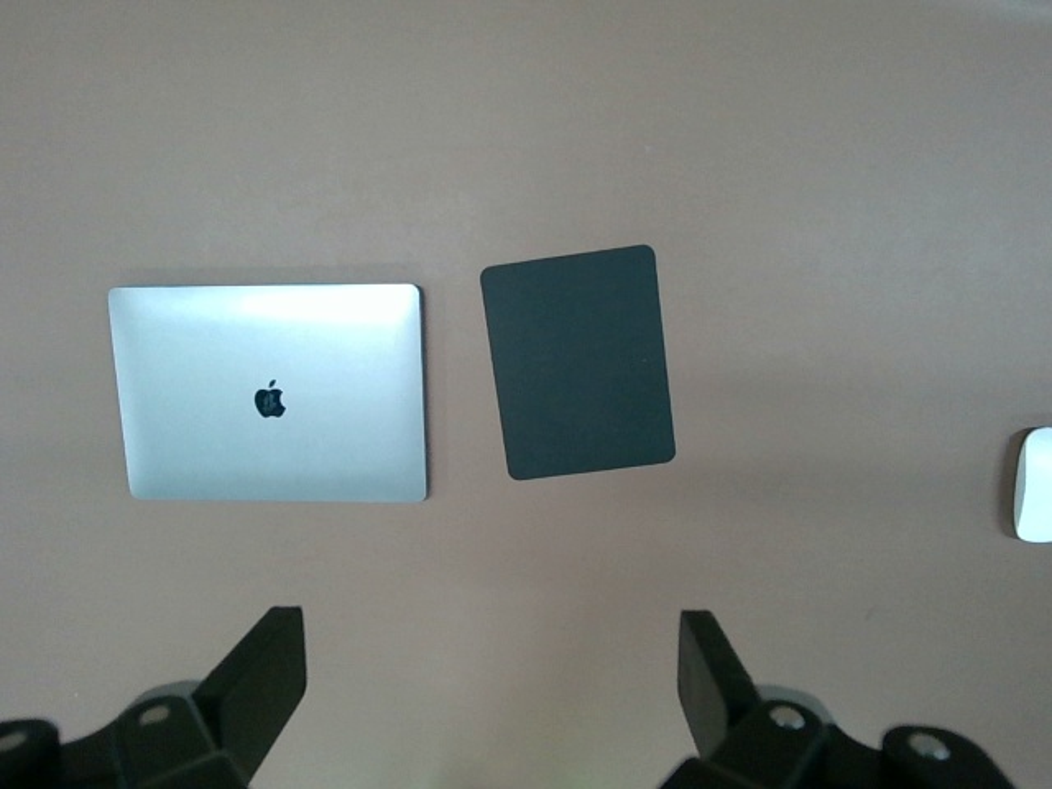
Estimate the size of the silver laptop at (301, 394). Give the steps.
Real size ≈ 30.5 cm
Opposite edges: (118, 396), (422, 393)
Size in pixels = √((422 − 118)² + (396 − 393)²) = 304 px
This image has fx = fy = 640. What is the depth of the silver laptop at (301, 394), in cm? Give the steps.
Depth = focal length × real size ÷ size in pixels = 640 × 30.5 ÷ 304 = 64.2 cm
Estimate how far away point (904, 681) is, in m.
0.65
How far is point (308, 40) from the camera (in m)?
0.57
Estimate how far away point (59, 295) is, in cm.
61.8
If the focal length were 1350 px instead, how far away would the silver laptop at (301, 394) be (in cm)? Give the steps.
Depth = focal length × real size ÷ size in pixels = 1350 × 30.5 ÷ 304 = 135.4 cm
